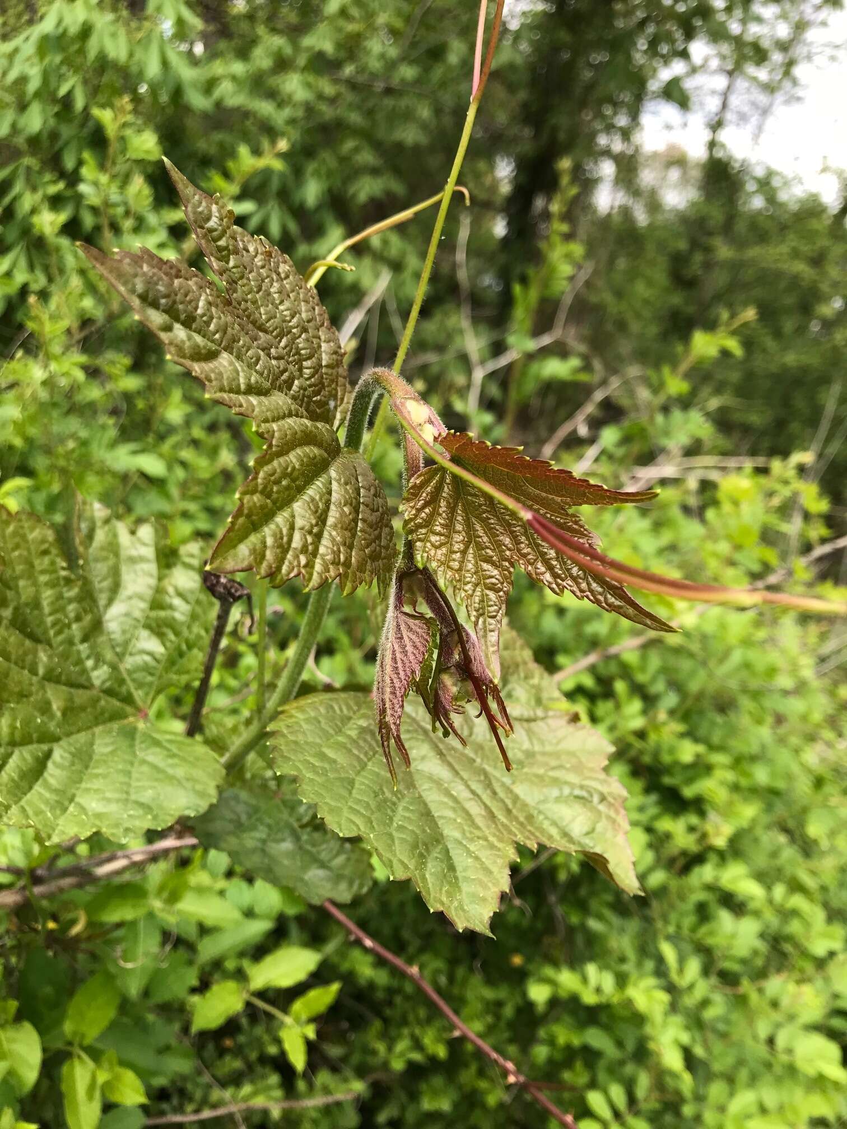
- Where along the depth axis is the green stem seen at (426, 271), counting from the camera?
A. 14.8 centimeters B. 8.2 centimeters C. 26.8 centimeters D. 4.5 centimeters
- A.
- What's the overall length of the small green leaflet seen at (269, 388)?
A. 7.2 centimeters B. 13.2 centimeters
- A.
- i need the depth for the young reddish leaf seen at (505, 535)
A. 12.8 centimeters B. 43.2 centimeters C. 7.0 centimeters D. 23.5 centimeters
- A.
